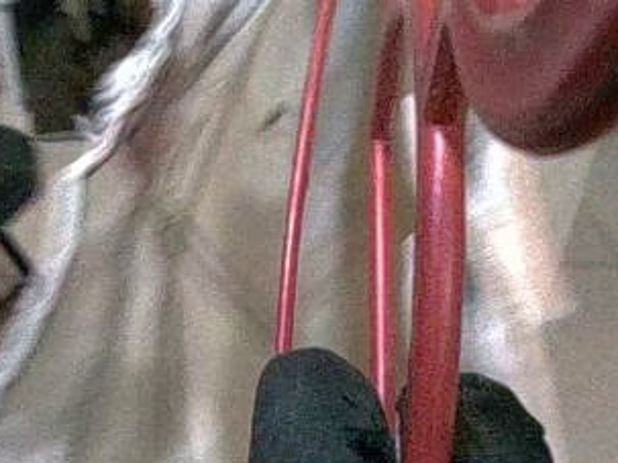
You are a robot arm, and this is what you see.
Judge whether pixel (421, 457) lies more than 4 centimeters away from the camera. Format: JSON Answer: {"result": true}
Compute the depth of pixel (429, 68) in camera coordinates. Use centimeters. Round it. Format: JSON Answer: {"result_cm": 8}
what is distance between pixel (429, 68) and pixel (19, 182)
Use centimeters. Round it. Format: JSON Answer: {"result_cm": 86}
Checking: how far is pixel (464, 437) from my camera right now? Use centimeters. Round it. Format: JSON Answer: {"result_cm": 7}
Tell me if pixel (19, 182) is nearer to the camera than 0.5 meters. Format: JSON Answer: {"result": false}
